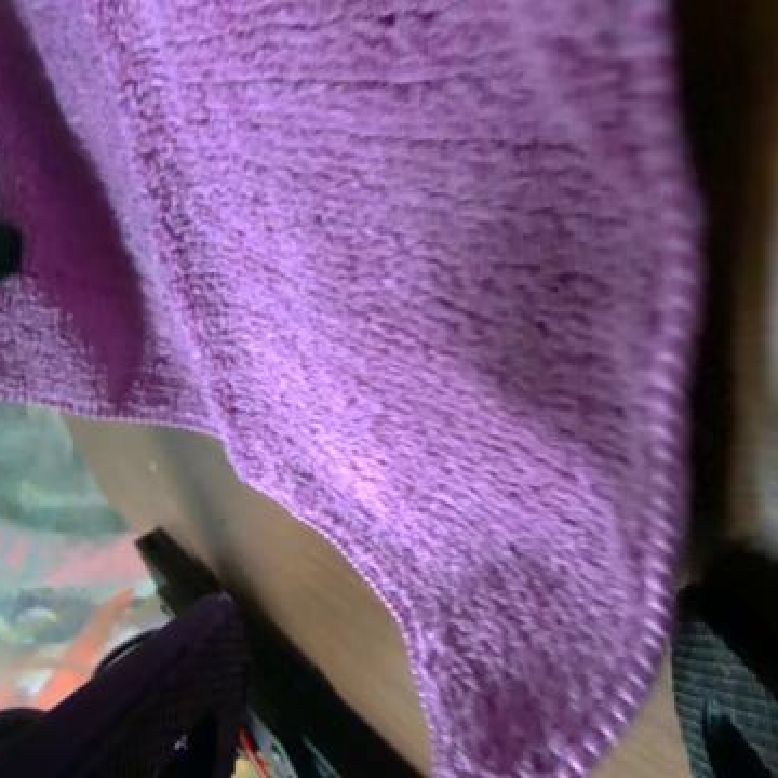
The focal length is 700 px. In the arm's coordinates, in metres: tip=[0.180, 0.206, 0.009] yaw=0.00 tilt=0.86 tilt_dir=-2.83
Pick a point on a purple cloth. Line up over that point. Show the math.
Purple cloth: pixel (346, 195)
Going straight down, the gripper lands at: (562, 549)
Error right in the image ≈ -0.053 m
Error up in the image ≈ 0.040 m
Image right, in the arm's axes = (cos(yaw), sin(yaw)) = (cos(0.00), sin(0.00)) = (1.000, 0.000)
Image up, in the arm's axes = (-sin(yaw), cos(yaw)) = (0.000, 1.000)
Move = error right × image right + error up × image up = -0.053 × (1.000, 0.000) + 0.040 × (0.000, 1.000) = (-0.053, 0.040) m
Target = tip + move = (0.180, 0.206) + (-0.053, 0.040) = (0.127, 0.246) m
Length of the move = √((-0.053)² + 0.040²) = 0.066 m
Lined up before moving (within 0.02 m)? 0.066 ≥ 0.02, so no
